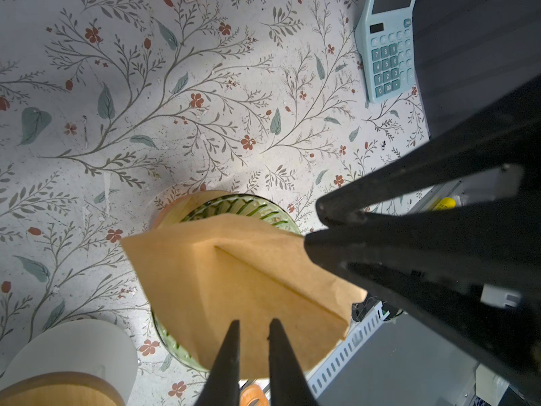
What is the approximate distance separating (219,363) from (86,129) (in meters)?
0.24

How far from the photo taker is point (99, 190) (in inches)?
8.47

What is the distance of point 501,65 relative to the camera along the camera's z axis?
1.391 feet

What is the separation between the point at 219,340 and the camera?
0.289ft

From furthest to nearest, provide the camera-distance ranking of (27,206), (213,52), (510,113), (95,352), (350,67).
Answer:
(350,67) > (213,52) > (27,206) > (95,352) > (510,113)

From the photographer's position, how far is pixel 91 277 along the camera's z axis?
0.706 feet

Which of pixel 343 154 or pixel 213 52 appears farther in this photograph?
pixel 343 154

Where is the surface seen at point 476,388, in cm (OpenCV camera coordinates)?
(54.8, 46.2, 64.9)

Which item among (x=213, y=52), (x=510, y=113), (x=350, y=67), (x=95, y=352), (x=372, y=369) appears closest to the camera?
(x=510, y=113)

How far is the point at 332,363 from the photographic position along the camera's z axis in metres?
0.38

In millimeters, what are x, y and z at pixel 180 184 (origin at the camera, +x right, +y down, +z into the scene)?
(-104, -20, 253)

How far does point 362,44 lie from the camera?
0.36m

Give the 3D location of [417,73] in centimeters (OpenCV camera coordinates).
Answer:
(31.5, -26.1, 51.9)

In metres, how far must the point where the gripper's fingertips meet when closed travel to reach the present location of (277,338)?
0.02

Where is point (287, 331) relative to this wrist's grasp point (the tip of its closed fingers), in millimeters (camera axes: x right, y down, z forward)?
(15, 7, 17)

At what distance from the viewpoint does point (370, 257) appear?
74 mm

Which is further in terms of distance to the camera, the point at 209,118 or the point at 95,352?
the point at 209,118

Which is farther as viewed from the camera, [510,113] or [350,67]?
[350,67]

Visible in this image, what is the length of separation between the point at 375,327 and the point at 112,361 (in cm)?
41.9

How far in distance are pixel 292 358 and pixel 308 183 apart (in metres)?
0.28

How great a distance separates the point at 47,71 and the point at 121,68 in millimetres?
61

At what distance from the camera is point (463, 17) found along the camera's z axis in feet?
1.41

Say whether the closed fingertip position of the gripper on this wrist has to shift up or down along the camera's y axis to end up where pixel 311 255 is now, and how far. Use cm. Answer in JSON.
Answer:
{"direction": "up", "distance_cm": 3.1}

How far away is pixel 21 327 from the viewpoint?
19.0 centimetres

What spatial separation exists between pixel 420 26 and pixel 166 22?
0.50m

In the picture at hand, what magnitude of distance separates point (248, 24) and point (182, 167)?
0.618 feet

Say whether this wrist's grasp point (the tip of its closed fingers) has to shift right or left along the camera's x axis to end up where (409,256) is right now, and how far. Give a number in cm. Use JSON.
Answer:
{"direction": "right", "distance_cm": 4.4}
